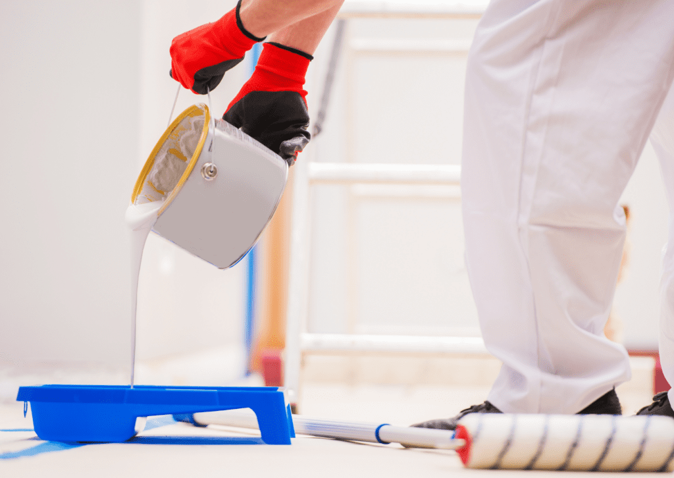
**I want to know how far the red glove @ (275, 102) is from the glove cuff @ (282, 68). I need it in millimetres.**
57 mm

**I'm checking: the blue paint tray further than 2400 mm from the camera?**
Nope

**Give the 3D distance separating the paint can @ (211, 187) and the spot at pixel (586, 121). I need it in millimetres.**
484 mm

